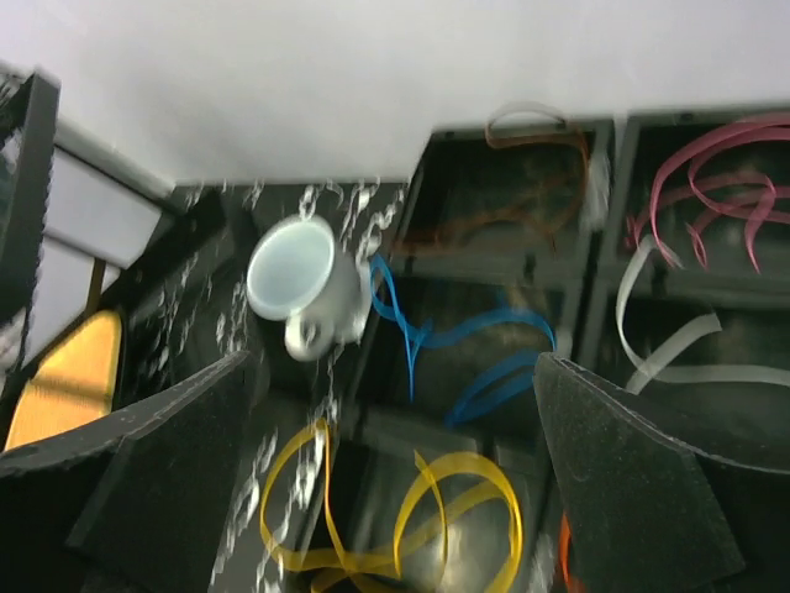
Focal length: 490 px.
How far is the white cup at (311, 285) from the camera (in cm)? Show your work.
Actual size ≈ 8.0 cm
Endpoints: (271, 319), (348, 255)
Size in pixels = √((348 - 271)² + (319 - 255)²) = 100 px
Depth = focal length × actual size / size in pixels = 490 × 8.0 / 100 = 39.2 cm
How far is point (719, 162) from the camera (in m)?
0.324
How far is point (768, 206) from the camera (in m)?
0.326
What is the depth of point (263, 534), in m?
0.410
